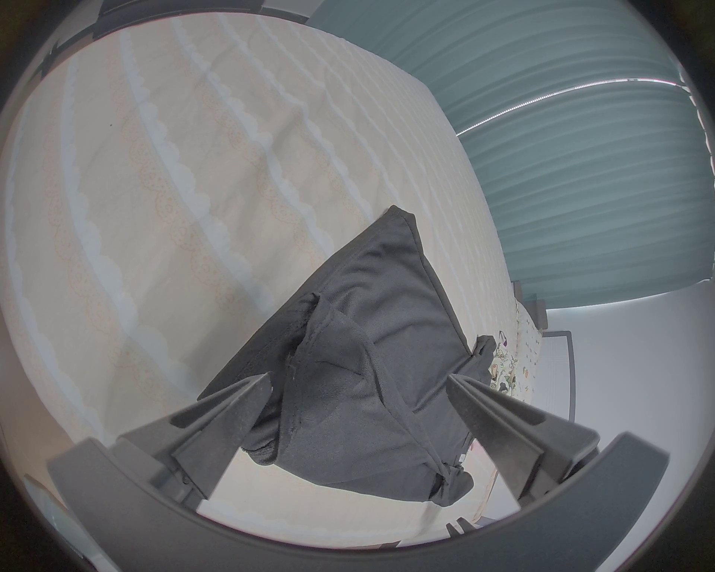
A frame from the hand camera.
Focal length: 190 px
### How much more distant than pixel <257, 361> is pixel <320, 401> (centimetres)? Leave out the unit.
2.4

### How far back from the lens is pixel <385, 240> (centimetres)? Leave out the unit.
21.9

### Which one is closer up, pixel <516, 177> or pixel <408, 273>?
pixel <408, 273>

